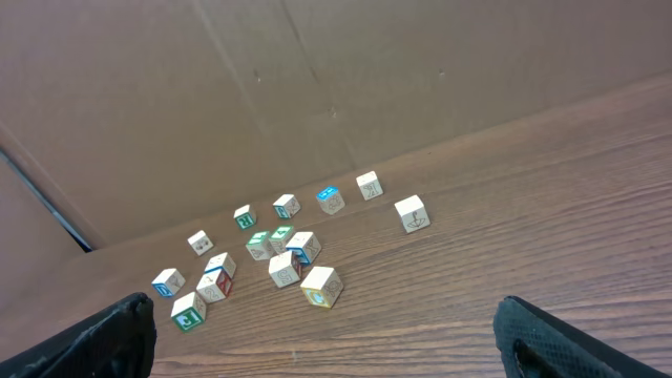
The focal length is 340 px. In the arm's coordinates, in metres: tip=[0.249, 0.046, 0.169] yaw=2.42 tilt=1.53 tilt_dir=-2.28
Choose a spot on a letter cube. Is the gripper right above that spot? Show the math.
Letter cube: pixel (320, 285)
Going straight down, the gripper lands: below the picture
Gap right in the picture ≈ -0.085 m
Gap up in the picture ≈ 0.204 m
Picture right, in the arm's axes = (cos(yaw), sin(yaw)) = (cos(2.42), sin(2.42)) = (-0.751, 0.661)
Picture up, in the arm's axes = (-sin(yaw), cos(yaw)) = (-0.661, -0.751)
Move = gap right · picture right + gap up · picture up = -0.085 · (-0.751, 0.661) + 0.204 · (-0.661, -0.751) = (-0.071, -0.209) m
Target = tip + move = (0.249, 0.046) + (-0.071, -0.209) = (0.178, -0.163) m
Distance to move = √((-0.071)² + (-0.209)²) = 0.221 m
Lined up (within 0.02 m)? 0.221 ≥ 0.02, so no
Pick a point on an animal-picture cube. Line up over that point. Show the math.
Animal-picture cube: pixel (187, 314)
Going straight down, the gripper lands: below the picture
Gap right in the picture ≈ -0.274 m
Gap up in the picture ≈ 0.237 m
Picture right, in the arm's axes = (cos(yaw), sin(yaw)) = (cos(2.42), sin(2.42)) = (-0.751, 0.661)
Picture up, in the arm's axes = (-sin(yaw), cos(yaw)) = (-0.661, -0.751)
Move = gap right · picture right + gap up · picture up = -0.274 · (-0.751, 0.661) + 0.237 · (-0.661, -0.751) = (0.049, -0.359) m
Target = tip + move = (0.249, 0.046) + (0.049, -0.359) = (0.298, -0.313) m
Distance to move = √(0.049² + (-0.359)²) = 0.362 m
Lined up already (within 0.02 m)? 0.362 ≥ 0.02, so no
